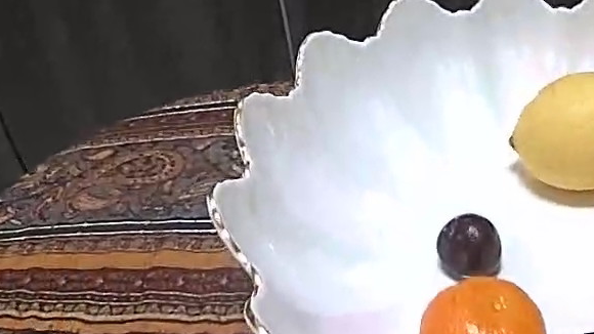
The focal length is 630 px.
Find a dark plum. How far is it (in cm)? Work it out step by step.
Position in the image: (467, 245)
Endpoints: (438, 249), (500, 242)
Apparent size = √((500 - 438)² + (249 - 242)²) = 62 px
Actual size ≈ 2.6 cm
Distance from the camera = focal length × actual size / apparent size = 630 × 2.6 / 62 = 26.4 cm
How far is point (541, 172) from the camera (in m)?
0.29
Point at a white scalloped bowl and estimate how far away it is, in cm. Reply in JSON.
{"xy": [387, 138], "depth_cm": 32.9}
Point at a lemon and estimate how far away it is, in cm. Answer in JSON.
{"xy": [576, 138], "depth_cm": 27.0}
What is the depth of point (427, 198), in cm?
30.8
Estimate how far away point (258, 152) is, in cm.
27.4
